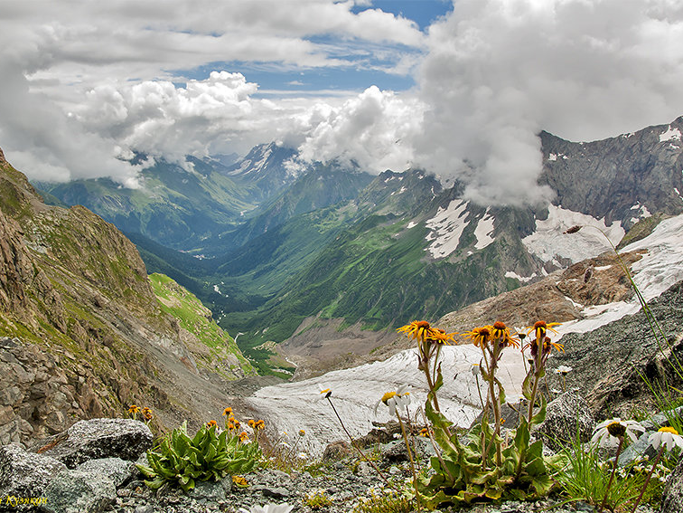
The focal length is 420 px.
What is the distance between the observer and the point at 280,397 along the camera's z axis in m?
73.6

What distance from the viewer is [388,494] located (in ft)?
24.2

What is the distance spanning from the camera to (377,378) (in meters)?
73.0

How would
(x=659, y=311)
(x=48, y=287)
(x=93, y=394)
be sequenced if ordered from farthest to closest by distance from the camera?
(x=48, y=287) → (x=93, y=394) → (x=659, y=311)

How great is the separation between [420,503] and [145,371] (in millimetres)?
66041

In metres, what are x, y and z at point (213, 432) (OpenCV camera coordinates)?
(-2.93, 4.01, 9.46)

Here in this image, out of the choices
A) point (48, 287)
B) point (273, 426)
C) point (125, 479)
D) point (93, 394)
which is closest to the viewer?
point (125, 479)

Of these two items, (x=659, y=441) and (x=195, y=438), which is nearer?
(x=659, y=441)

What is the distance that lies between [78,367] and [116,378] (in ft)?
33.8

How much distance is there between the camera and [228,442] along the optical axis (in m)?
10.1

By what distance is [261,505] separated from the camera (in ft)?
28.4

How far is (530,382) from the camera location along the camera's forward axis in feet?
19.3

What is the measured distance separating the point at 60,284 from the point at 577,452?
261 ft

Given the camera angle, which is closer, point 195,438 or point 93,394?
point 195,438

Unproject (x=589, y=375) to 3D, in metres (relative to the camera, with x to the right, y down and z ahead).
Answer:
(15.51, 7.48, 26.77)

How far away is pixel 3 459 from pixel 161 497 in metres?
3.06

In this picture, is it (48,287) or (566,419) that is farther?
(48,287)

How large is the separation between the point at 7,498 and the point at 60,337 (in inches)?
1602

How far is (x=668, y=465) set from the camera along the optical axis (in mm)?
6665

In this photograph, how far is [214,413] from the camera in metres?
67.2

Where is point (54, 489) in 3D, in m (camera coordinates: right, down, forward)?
(-5.18, 4.19, 7.36)

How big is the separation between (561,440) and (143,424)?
10151 mm

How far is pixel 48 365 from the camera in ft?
94.0
